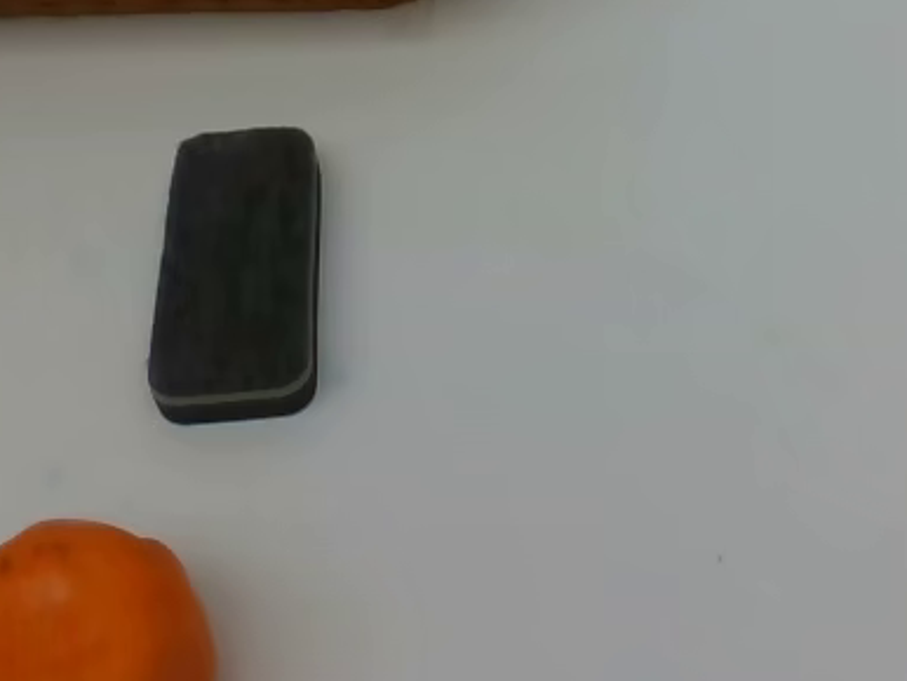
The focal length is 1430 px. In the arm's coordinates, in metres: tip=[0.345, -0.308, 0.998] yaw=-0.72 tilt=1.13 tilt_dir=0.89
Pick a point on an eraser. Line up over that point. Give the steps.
Eraser: at (236, 271)
Going straight down, the gripper lands: below the image
Offset right in the image ~ -0.080 m
Offset up in the image ~ 0.214 m
Image right, in the arm's axes = (cos(yaw), sin(yaw)) = (cos(-0.72), sin(-0.72)) = (0.752, -0.659)
Image up, in the arm's axes = (-sin(yaw), cos(yaw)) = (0.659, 0.752)
Move = offset right * image right + offset up * image up = -0.080 * (0.752, -0.659) + 0.214 * (0.659, 0.752) = (0.081, 0.214) m
New position = tip + move = (0.345, -0.308) + (0.081, 0.214) = (0.426, -0.094) m
Length of the move = sqrt(0.081**2 + 0.214**2) = 0.229 m
Lined up to begin with (within 0.02 m)? 0.229 >= 0.02, so no
